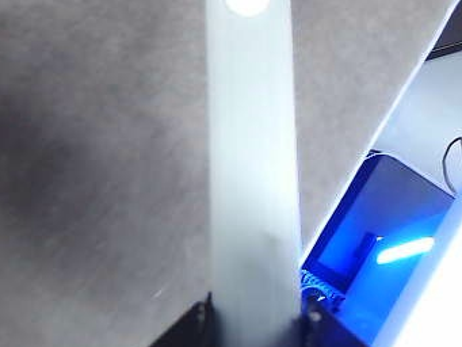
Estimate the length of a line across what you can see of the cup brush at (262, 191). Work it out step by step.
Actual span ≈ 1.8 cm
Opposite edges: (208, 193), (299, 191)
Span in pixels = sqrt((299 - 208)^2 + (193 - 191)^2) = 91 px
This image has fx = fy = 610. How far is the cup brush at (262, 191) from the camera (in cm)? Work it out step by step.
Distance = focal length * actual span / span in pixels = 610 * 1.8 / 91 = 12.1 cm
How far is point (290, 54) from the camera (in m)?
0.119
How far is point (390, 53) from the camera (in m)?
0.278
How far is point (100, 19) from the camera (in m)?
0.258
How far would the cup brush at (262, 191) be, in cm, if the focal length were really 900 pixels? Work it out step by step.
Distance = focal length * actual span / span in pixels = 900 * 1.8 / 91 = 17.8 cm
